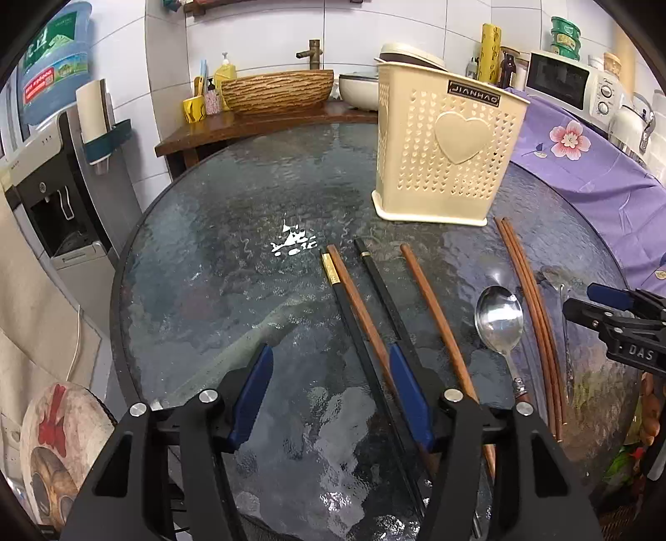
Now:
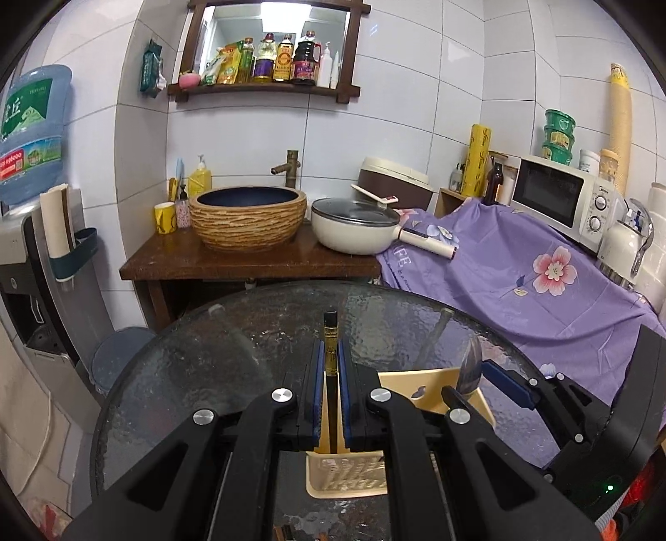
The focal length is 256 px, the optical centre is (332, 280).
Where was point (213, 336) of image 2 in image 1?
[263, 149]
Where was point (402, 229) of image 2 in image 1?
hidden
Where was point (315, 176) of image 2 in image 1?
[337, 62]
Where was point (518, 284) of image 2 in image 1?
[537, 149]
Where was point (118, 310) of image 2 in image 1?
[149, 194]
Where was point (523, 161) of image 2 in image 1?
[533, 55]
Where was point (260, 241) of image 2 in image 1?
[295, 100]
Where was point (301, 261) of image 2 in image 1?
[335, 115]
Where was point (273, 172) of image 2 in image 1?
[298, 56]
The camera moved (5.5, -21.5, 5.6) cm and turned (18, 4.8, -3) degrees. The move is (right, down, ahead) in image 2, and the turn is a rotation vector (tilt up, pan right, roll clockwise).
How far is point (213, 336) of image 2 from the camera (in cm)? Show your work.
In image 1: (263, 149)
Lens distortion: too large to triangulate
Depth: about 41.4 cm
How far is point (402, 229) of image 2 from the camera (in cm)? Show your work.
In image 1: hidden, so can't triangulate
Depth: about 73.3 cm
